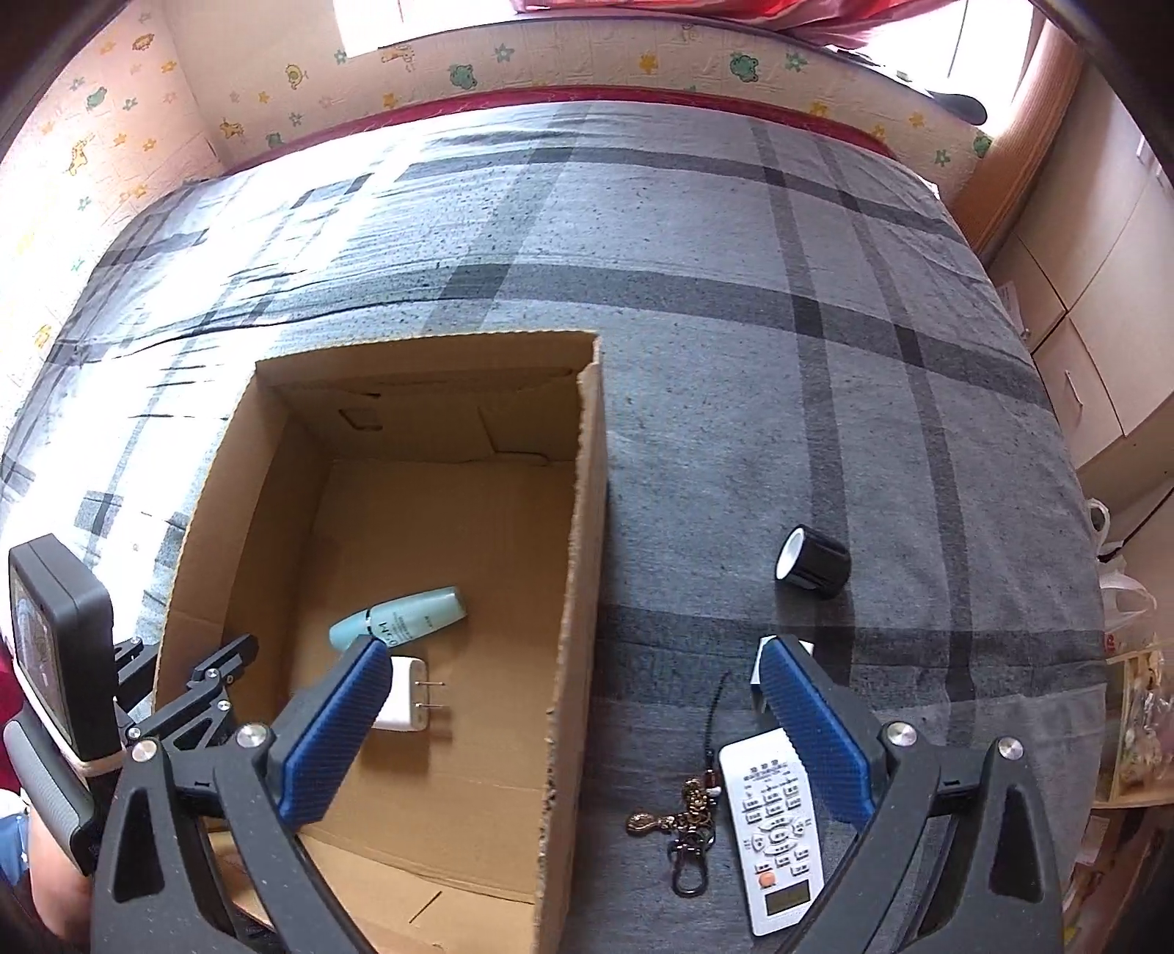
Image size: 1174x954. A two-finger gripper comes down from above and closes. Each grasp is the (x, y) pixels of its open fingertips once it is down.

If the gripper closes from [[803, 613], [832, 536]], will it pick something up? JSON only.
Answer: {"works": true}

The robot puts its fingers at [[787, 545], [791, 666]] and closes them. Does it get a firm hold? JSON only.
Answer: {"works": false, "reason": "finger_hits_object"}

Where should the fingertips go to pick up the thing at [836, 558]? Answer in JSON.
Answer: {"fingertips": [[769, 548], [853, 585]]}

